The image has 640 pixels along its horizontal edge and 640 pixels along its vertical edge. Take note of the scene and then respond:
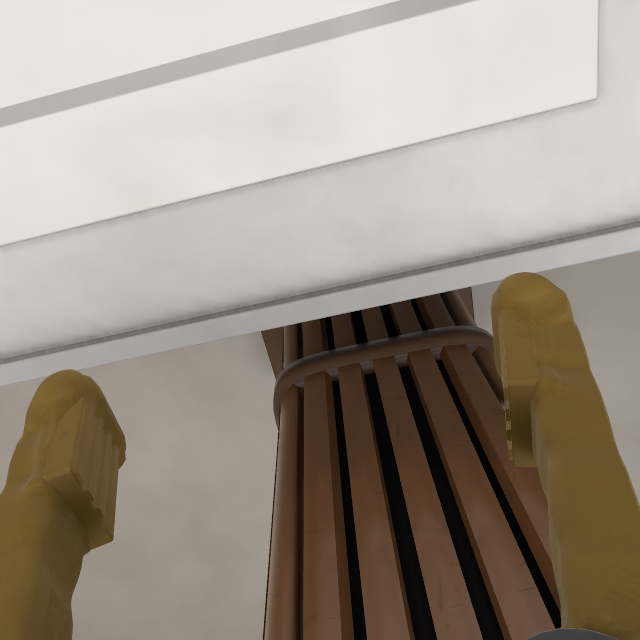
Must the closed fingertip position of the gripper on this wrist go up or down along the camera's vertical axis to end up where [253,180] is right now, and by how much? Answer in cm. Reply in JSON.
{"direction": "up", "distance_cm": 10.3}

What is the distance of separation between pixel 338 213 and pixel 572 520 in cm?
29.4

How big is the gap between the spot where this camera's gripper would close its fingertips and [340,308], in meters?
0.229

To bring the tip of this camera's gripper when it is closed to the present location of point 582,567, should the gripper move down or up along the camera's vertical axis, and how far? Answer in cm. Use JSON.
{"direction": "down", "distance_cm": 1.7}

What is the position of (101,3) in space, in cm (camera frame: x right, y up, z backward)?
(-12.2, 17.6, -28.3)

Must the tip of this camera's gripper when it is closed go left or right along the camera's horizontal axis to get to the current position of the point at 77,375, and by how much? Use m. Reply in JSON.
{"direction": "left", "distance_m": 0.054}

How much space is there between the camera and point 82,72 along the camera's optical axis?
0.299 m

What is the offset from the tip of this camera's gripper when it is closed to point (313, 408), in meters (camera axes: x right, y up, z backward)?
(0.000, -0.072, -0.351)

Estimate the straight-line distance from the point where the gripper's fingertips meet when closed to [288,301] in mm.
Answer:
229

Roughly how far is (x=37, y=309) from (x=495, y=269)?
1.075 ft

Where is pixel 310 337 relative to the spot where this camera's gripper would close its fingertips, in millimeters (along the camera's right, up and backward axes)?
(-5, -9, -478)

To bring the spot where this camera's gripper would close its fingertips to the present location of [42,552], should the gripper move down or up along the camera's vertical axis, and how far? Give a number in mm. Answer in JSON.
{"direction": "down", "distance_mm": 28}

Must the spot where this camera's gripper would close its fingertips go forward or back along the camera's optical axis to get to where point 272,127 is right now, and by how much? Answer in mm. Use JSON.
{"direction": "forward", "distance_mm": 180}

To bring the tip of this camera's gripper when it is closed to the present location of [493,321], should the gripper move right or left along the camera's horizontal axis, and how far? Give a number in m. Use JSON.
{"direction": "right", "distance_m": 0.048}

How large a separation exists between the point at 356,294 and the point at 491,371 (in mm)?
203

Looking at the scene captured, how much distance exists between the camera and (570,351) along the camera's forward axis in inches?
3.91

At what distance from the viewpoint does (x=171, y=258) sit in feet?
1.164

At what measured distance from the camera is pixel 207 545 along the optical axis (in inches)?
63.10

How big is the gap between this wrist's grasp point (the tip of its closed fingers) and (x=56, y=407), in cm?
5.9

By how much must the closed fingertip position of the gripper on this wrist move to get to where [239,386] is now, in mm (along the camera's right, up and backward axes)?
(-205, -162, -1201)
